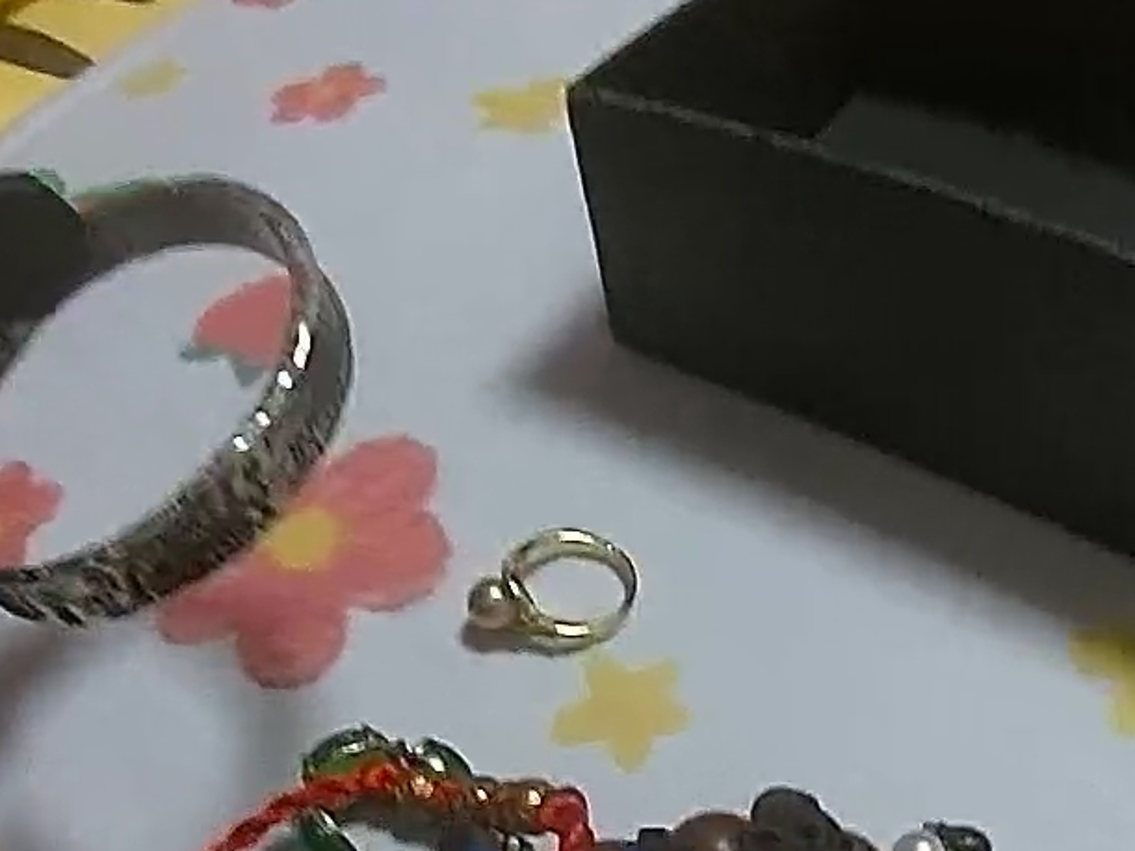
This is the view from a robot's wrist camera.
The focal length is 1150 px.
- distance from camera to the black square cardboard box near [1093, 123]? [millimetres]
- approx. 231 mm
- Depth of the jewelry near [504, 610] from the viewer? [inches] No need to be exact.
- approx. 7 in
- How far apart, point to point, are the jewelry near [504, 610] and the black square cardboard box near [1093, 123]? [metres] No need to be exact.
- approx. 0.18 m
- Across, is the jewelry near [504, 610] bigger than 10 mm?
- yep
